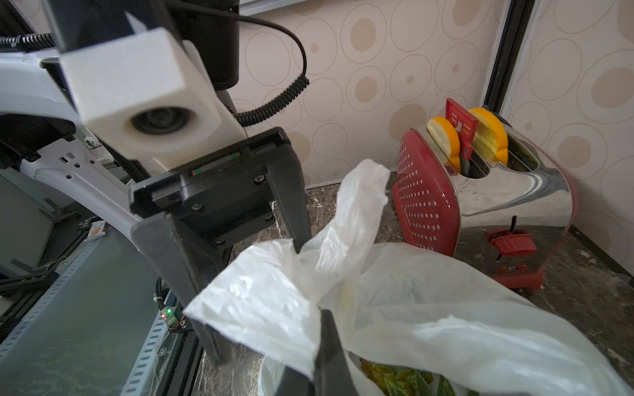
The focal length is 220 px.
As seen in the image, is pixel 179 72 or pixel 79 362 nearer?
pixel 179 72

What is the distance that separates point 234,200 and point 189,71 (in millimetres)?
79

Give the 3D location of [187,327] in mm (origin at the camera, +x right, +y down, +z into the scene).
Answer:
(-248, 234, 424)

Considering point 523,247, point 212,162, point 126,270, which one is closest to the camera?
point 212,162

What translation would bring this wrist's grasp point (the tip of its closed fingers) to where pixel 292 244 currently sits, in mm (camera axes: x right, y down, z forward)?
(-11, -31, 1)

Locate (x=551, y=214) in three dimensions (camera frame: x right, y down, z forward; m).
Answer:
(0.296, 0.021, 0.277)

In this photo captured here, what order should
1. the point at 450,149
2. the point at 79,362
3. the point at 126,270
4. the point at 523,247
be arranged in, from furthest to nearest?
the point at 126,270, the point at 79,362, the point at 450,149, the point at 523,247

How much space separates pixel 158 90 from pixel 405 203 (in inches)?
18.18

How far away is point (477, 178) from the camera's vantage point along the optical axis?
0.31m

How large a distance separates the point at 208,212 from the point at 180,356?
41.6 cm

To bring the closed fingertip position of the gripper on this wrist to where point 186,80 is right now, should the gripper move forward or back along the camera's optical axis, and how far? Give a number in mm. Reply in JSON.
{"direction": "back", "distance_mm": 31}

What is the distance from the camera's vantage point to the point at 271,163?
0.458 ft

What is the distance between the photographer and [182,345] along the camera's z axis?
41.7 cm

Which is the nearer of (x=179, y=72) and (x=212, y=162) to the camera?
(x=179, y=72)

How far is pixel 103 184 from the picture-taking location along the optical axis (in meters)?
0.33

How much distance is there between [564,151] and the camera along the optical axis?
1.469 ft

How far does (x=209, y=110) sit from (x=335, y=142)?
0.59 meters

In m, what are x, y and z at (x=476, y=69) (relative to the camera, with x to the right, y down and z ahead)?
(0.403, -0.297, 0.553)

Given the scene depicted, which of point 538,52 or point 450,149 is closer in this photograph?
point 450,149

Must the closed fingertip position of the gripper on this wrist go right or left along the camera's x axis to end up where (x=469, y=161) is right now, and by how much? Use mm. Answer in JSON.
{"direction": "right", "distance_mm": 227}

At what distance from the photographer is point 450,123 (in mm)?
335

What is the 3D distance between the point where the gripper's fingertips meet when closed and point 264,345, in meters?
0.04

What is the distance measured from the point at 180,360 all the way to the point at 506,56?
90.0 centimetres

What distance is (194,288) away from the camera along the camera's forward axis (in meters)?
0.11

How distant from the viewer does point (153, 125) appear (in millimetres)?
75

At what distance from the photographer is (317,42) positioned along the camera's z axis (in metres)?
0.50

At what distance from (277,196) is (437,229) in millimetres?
277
